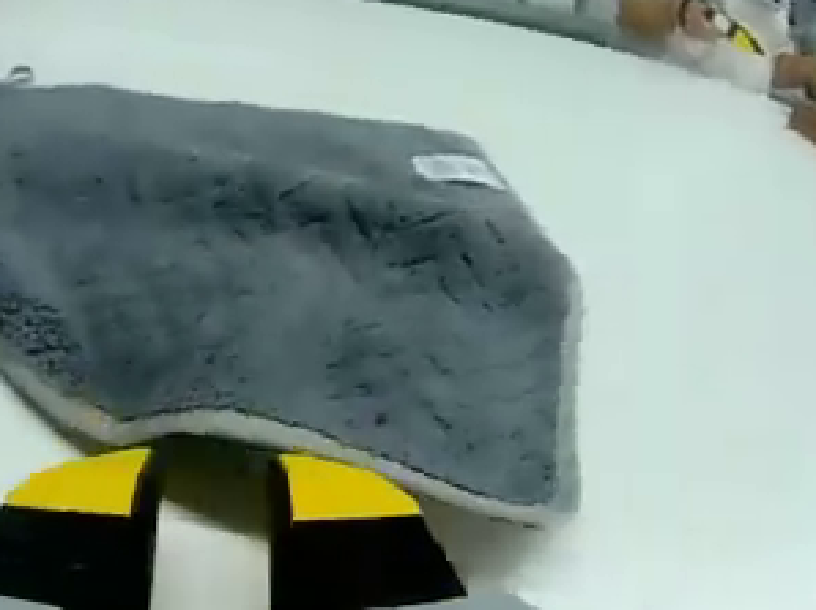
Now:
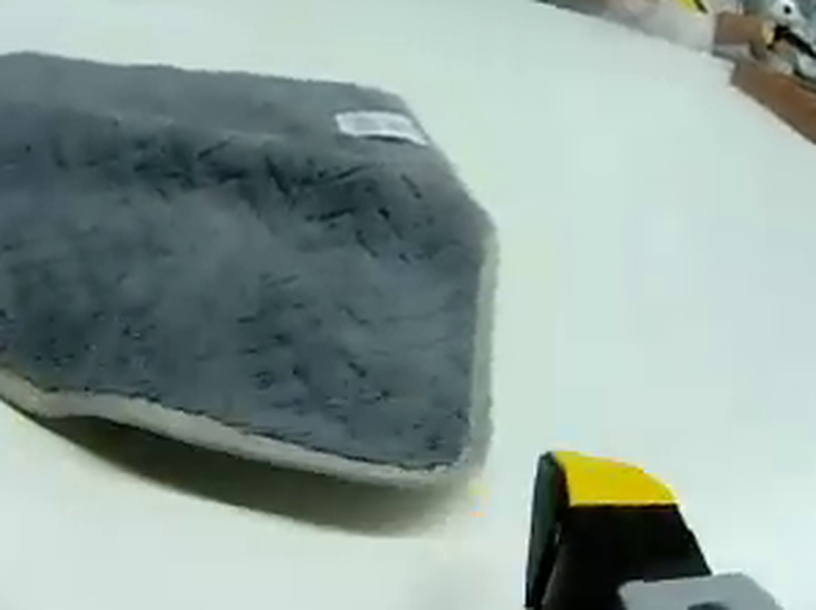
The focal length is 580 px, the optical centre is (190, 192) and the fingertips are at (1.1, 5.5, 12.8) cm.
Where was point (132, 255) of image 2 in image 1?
[212, 297]
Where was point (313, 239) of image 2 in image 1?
[395, 285]
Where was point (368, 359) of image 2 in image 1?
[452, 412]
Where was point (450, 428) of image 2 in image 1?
[535, 483]
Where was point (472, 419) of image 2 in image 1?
[558, 476]
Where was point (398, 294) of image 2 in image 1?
[482, 343]
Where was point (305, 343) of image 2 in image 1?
[389, 393]
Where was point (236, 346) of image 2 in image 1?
[320, 392]
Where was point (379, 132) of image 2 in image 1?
[457, 176]
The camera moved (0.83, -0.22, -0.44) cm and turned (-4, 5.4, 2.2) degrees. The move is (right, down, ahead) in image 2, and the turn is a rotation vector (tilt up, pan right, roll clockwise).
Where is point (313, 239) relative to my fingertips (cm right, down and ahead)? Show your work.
In image 1: (395, 285)
Lens distortion: too large to triangulate
Depth ≈ 22.0 cm
Right of the camera = (x - centre x) × depth / focal length = (313 - 190) × 22.0 / 580 = 4.7 cm
Down from the camera = (y - centre y) × depth / focal length = (239 - 192) × 22.0 / 580 = 1.8 cm
Offset = (right, down, depth) - fingertips = (4.7, 1.8, 22.0) - (1.1, 5.5, 12.8) = (3.6, -3.7, 9.2) cm
If I closed now, would that point be between the fingertips? no
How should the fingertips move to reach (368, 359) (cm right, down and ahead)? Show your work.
In image 1: (452, 412)
Lens distortion: too large to triangulate
Depth ≈ 16.7 cm
Right of the camera ≈ 5.5 cm
Down from the camera ≈ 5.1 cm
Offset = (right, down, depth) - fingertips = (5.5, 5.1, 16.7) - (1.1, 5.5, 12.8) = (4.4, -0.4, 3.9) cm
If I closed now, would that point be between the fingertips? no
